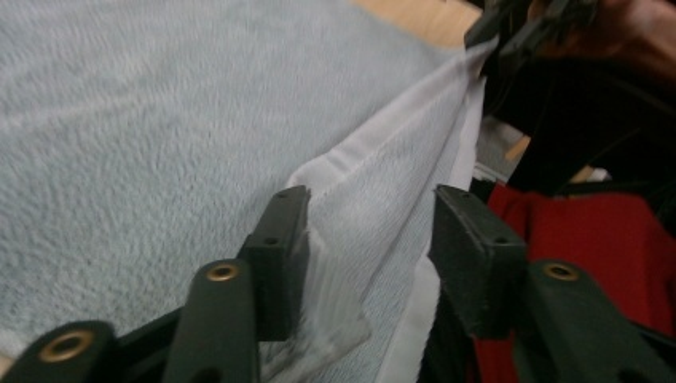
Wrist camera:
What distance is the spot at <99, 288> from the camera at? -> about 12.9 cm
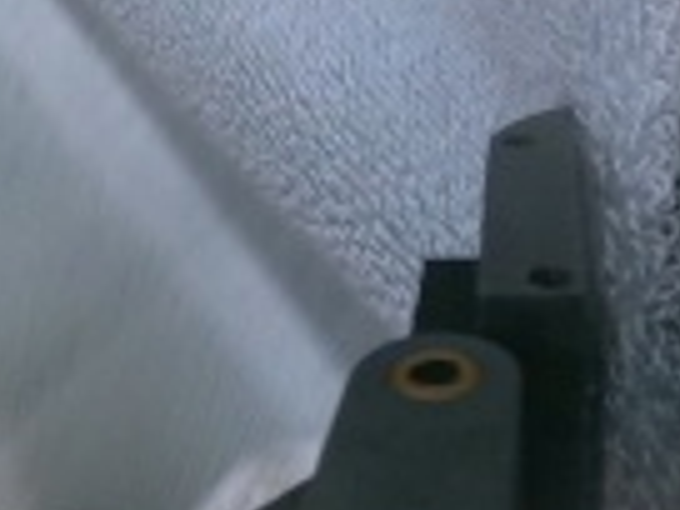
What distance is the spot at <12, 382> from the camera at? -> about 21.1 cm
